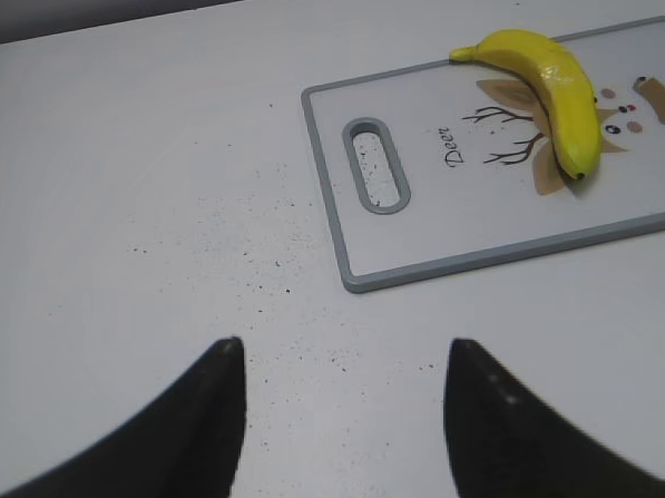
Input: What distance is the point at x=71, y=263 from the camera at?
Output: Around 42.0 cm
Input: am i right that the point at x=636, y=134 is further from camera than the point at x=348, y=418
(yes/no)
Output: Yes
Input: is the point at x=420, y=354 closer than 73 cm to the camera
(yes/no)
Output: Yes
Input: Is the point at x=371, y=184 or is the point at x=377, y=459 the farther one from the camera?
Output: The point at x=371, y=184
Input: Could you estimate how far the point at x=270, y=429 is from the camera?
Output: Around 33.3 cm
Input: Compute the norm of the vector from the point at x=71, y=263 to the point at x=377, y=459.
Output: Around 27.0 cm
